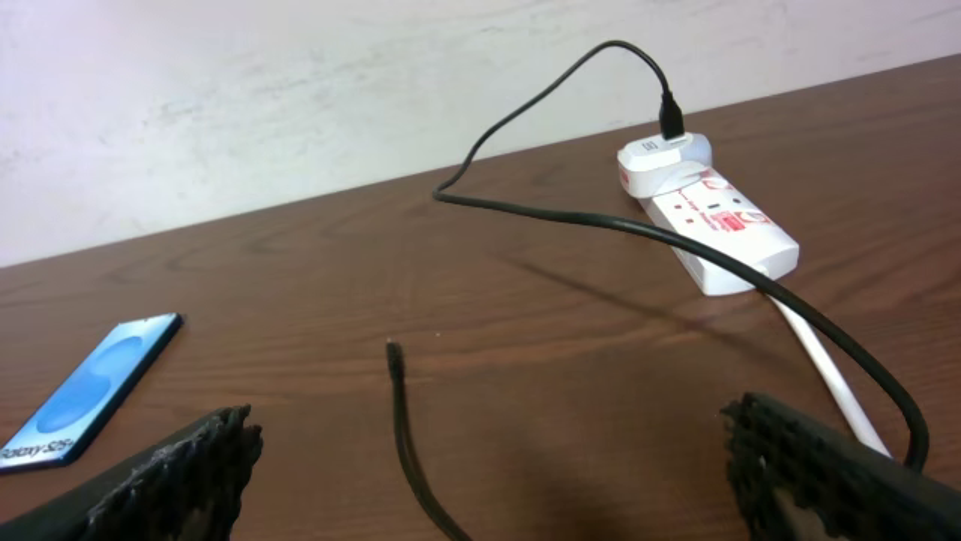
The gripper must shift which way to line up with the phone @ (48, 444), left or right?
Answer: left
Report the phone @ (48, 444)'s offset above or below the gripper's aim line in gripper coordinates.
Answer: 19.0 cm down
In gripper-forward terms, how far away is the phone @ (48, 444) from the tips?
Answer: 19.1 cm
